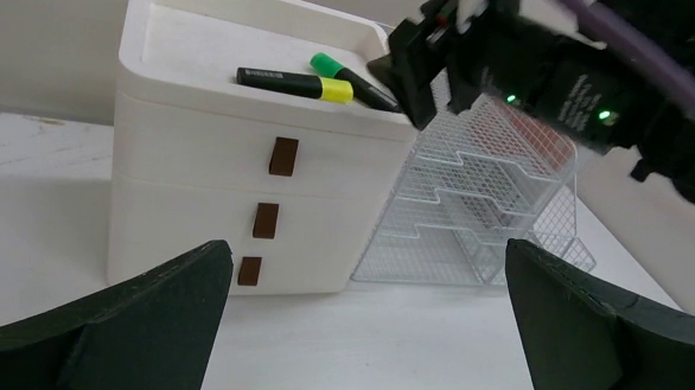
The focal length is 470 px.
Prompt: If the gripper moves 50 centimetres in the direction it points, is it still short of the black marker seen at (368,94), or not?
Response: No.

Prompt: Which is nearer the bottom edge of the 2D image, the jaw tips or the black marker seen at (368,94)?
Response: The jaw tips.

